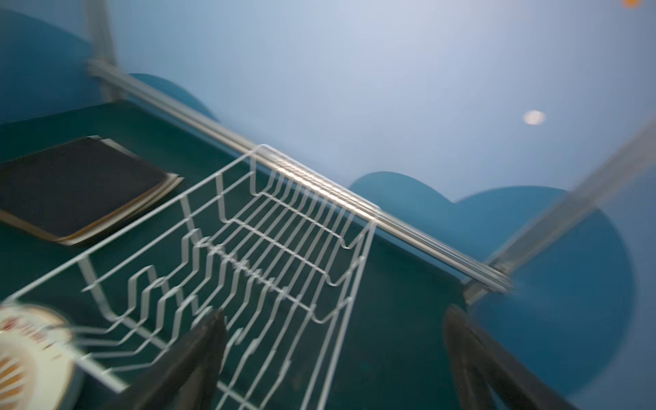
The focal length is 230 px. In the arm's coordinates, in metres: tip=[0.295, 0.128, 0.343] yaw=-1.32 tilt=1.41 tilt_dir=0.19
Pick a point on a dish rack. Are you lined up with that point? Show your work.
Dish rack: at (263, 252)
Going straight down, the gripper lands: below the image
Error right in the image ≈ -0.033 m
Error up in the image ≈ 0.266 m
Image right, in the arm's axes = (cos(yaw), sin(yaw)) = (cos(-1.32), sin(-1.32)) = (0.248, -0.969)
Image up, in the arm's axes = (-sin(yaw), cos(yaw)) = (0.969, 0.248)
Move = error right · image right + error up · image up = -0.033 · (0.248, -0.969) + 0.266 · (0.969, 0.248) = (0.250, 0.098) m
New position = tip + move = (0.295, 0.128) + (0.250, 0.098) = (0.545, 0.226) m
Distance to move = √(0.250² + 0.098²) = 0.269 m
Lined up (within 0.02 m)? 0.269 ≥ 0.02, so no
